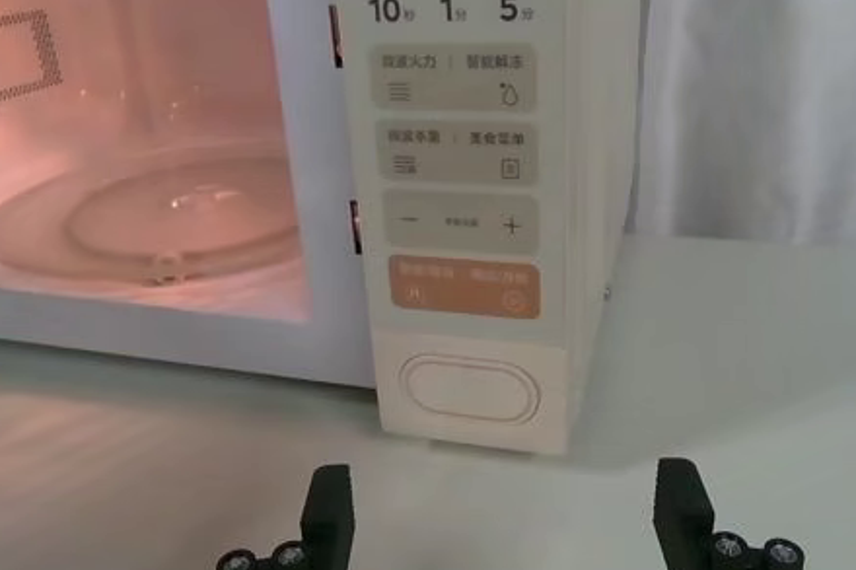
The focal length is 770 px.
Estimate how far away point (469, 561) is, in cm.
28.2
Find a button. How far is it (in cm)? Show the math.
Position in the image: (454, 386)
Edges: (399, 379), (539, 398)
Size in pixels = sqrt((539 - 399)^2 + (398 - 379)^2) = 141 px
True size ≈ 5.8 cm
Depth = focal length * true size / size in pixels = 770 * 5.8 / 141 = 31.7 cm
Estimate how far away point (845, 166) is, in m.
0.563
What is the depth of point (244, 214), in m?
0.470
